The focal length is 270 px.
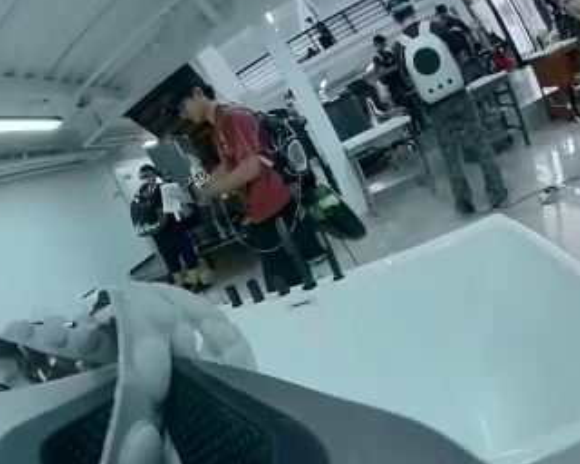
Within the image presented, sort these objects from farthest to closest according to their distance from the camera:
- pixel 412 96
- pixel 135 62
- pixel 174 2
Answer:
1. pixel 412 96
2. pixel 135 62
3. pixel 174 2

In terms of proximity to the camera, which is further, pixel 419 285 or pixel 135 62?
pixel 135 62

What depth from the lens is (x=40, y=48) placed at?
1.307m

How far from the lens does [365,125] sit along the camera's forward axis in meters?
3.217

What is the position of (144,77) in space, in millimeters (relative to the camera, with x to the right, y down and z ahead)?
(-1604, -1923, 2696)

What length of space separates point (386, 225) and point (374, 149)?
3.219 ft

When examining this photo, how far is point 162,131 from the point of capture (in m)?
3.706

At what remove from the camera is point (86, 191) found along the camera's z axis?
11.053 ft

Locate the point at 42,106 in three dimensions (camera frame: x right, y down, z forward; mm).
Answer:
(-2462, -1404, 1902)

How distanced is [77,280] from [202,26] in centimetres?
357.9

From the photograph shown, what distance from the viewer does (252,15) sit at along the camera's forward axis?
99.75 inches

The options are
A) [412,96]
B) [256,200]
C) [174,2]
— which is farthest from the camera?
[412,96]

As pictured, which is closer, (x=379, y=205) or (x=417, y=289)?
(x=417, y=289)

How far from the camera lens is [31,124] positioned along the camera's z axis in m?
1.640

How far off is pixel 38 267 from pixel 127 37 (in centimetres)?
288.6

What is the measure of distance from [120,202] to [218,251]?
2265mm

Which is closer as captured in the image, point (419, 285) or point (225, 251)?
point (419, 285)

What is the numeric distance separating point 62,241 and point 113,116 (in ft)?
6.197

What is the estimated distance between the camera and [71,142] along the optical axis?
9.962ft

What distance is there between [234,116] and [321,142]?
1.908 meters

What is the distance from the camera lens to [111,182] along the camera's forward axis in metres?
3.977

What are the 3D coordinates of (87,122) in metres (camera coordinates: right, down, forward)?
(-2.609, -1.559, 2.842)

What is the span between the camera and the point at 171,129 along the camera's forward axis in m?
3.738
